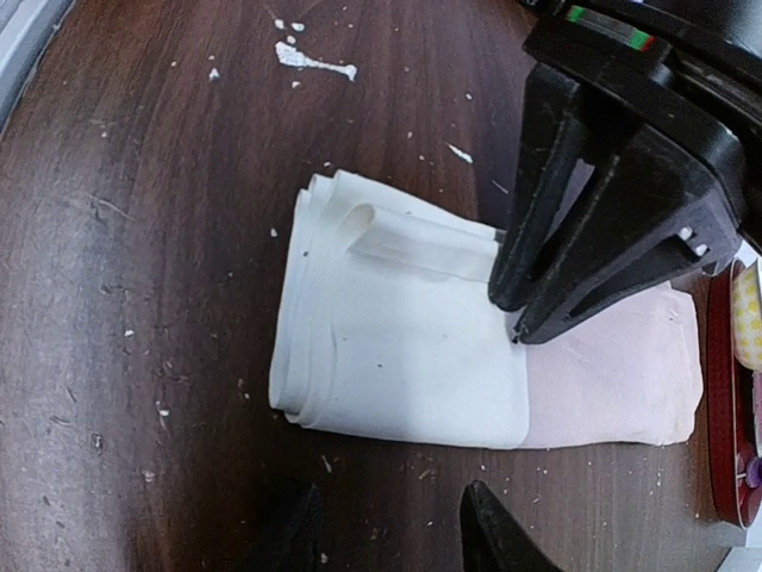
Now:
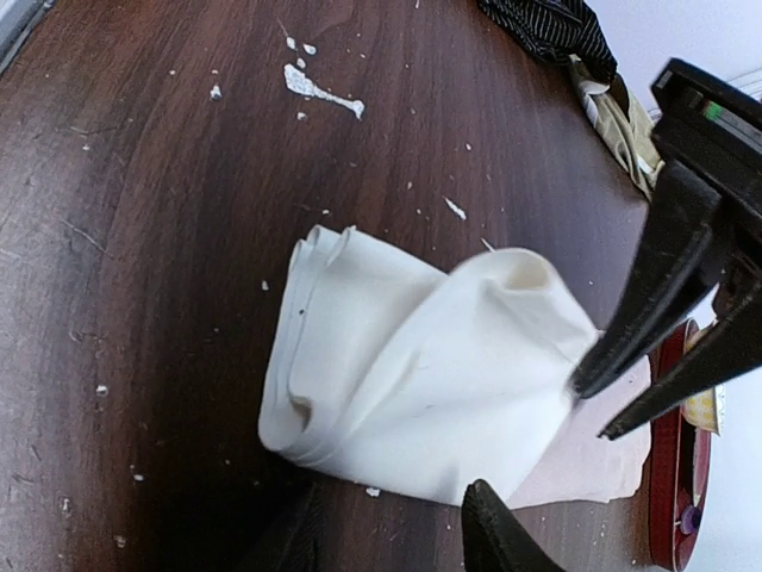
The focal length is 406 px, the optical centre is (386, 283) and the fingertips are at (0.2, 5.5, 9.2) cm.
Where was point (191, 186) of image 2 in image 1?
[199, 154]
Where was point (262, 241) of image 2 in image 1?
[268, 194]
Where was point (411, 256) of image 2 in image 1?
[417, 199]
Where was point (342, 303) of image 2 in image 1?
[340, 241]
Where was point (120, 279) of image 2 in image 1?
[142, 237]
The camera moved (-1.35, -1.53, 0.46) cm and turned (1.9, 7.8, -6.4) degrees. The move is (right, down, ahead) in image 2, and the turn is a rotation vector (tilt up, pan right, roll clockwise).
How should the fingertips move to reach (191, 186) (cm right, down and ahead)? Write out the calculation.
Match in image 1: (199, 154)
Lens distortion: too large to triangulate
Depth ≈ 9.1 cm
Right of the camera ≈ -4.9 cm
Down from the camera ≈ -2.4 cm
Offset = (right, down, depth) − fingertips = (-4.9, -2.4, 9.1) − (0.2, 5.5, 9.2) = (-5.1, -7.9, -0.1) cm
Between the fingers? no
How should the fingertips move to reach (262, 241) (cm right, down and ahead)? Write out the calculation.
Match in image 1: (268, 194)
Lens distortion: small
Without the rotation = (268, 194) rotated by (-1.9, -7.8, 6.4) degrees = (217, 188)
Parallax in y = 188 − 241 = -53 px
Pixels from centre = 188 − 283 = -95 px
Depth = (focal length × move down − pixels from centre × move ahead) / parallax = (406 × (-1.53) − (-95) × 0.46) / (-53) = (-621.18 − (-43.7)) / (-53) = -577.48 / (-53) = 10.9 cm
Right of the camera = (x − centre x) × depth / focal length = (262 − 386) × 10.9 / 406 = -3.3 cm
Down from the camera = (y − centre y) × depth / focal length = (241 − 283) × 10.9 / 406 = -1.1 cm
Offset = (right, down, depth) − fingertips = (-3.3, -1.1, 10.9) − (0.2, 5.5, 9.2) = (-3.5, -6.6, 1.7) cm
Between the fingers? no
